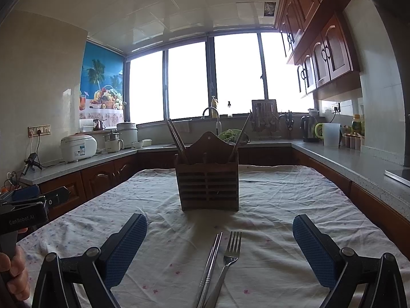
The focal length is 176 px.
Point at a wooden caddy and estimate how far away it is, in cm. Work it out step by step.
Location: (208, 185)
Opposite edges: (207, 131), (207, 208)
Size in pixels = 208 - 131 = 77 px
Real size ≈ 19.1 cm
Distance from the camera = focal length * real size / size in pixels = 176 * 19.1 / 77 = 43.7 cm
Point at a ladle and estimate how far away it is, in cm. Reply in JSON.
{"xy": [236, 145], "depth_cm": 41.9}
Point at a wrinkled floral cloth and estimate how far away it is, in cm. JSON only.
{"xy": [271, 196], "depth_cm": 46.3}
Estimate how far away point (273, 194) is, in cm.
47.6
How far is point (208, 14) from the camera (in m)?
1.467
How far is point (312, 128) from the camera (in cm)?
132.0
